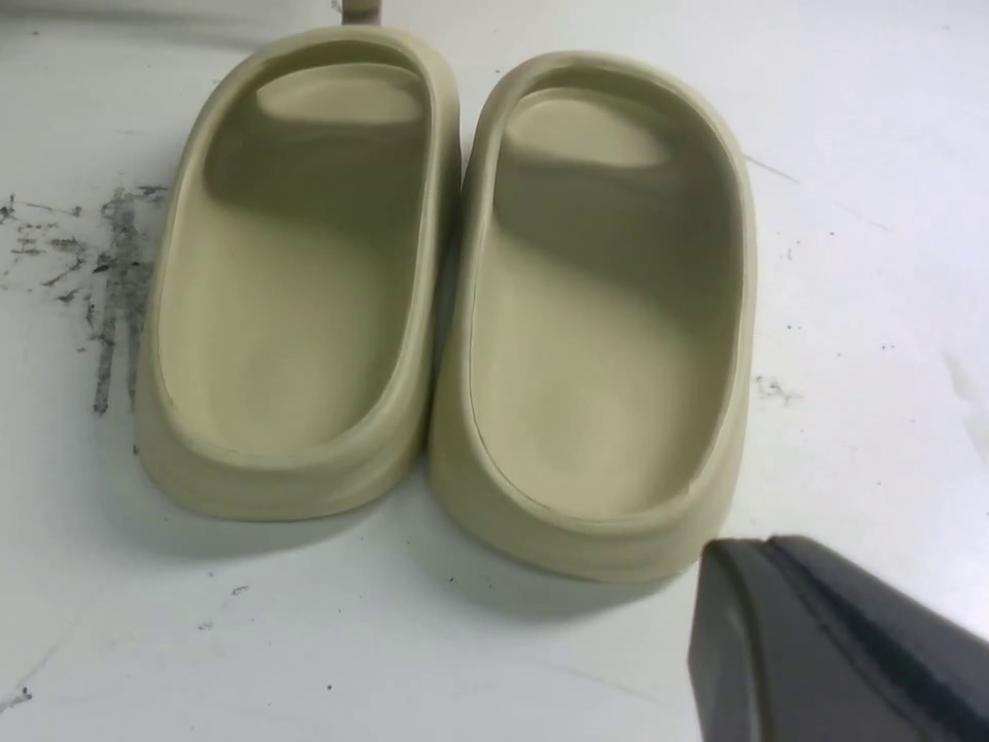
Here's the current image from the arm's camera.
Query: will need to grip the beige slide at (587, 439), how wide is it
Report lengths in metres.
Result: about 0.089 m
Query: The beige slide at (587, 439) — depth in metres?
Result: about 0.274 m
